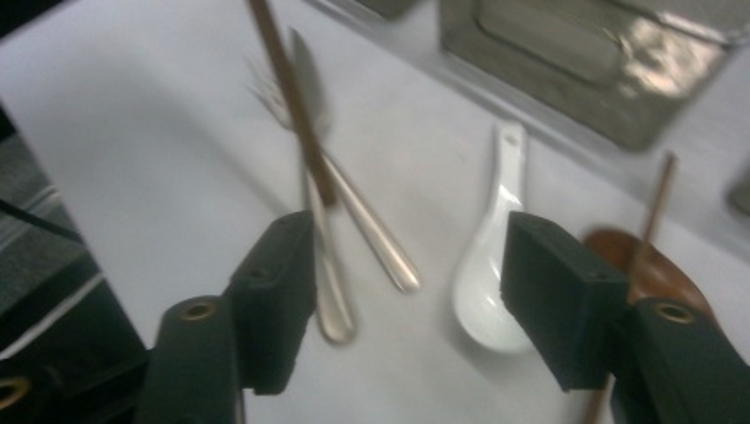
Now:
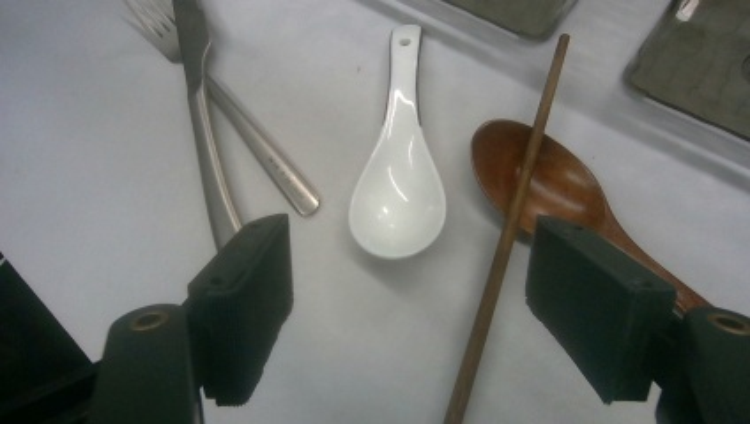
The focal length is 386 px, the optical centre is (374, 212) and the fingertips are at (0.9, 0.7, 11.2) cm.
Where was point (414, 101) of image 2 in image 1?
[521, 198]
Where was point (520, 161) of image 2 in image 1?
[626, 268]
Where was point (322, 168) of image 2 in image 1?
[423, 247]
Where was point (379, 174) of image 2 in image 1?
[482, 261]
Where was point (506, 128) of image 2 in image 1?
[613, 235]
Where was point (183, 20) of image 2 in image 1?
[298, 89]
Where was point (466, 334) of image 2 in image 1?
out of view
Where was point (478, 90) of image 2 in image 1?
[578, 193]
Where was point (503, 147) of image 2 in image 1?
[609, 253]
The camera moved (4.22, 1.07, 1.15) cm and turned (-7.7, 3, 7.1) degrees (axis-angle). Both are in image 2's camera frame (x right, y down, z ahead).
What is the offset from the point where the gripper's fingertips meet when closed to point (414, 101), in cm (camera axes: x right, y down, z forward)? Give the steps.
Match in image 1: (521, 198)
Lens distortion: small
Without the rotation = (521, 198) rotated by (7.7, -3, -7.1) degrees = (495, 129)
Shift in x = 495 - 414 = 81 px
Pixels from centre = 495 - 374 = 121 px
Depth = (focal length * move right - pixels from centre * move ahead) / shift = (386 * 4.22 - 121 * 1.15) / 81 = (1628.92 - 139.15) / 81 = 1489.77 / 81 = 18.4 cm
Right of the camera = (x - centre x) * depth / focal length = (414 - 374) * 18.4 / 386 = 1.9 cm
Down from the camera = (y - centre y) * depth / focal length = (101 - 212) * 18.4 / 386 = -5.3 cm
From the fingertips = (right, down, depth) - fingertips = (1.9, -5.3, 18.4) - (0.9, 0.7, 11.2) = (1.0, -6.0, 7.2) cm
Would the fingertips close on that exact spot? no
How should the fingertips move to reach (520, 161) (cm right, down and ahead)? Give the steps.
Match in image 1: (626, 268)
Lens distortion: small
Without the rotation = (626, 268) rotated by (7.7, -3, -7.1) degrees = (599, 186)
Shift in x = 599 - 520 = 79 px
Pixels from centre = 599 - 374 = 225 px
Depth = (focal length * move right - pixels from centre * move ahead) / shift = (386 * 4.22 - 225 * 1.15) / 79 = (1628.92 - 258.75) / 79 = 1370.17 / 79 = 17.3 cm
Right of the camera = (x - centre x) * depth / focal length = (520 - 374) * 17.3 / 386 = 6.5 cm
Down from the camera = (y - centre y) * depth / focal length = (161 - 212) * 17.3 / 386 = -2.3 cm
From the fingertips = (right, down, depth) - fingertips = (6.5, -2.3, 17.3) - (0.9, 0.7, 11.2) = (5.6, -3.0, 6.1) cm
Would the fingertips close on that exact spot? no
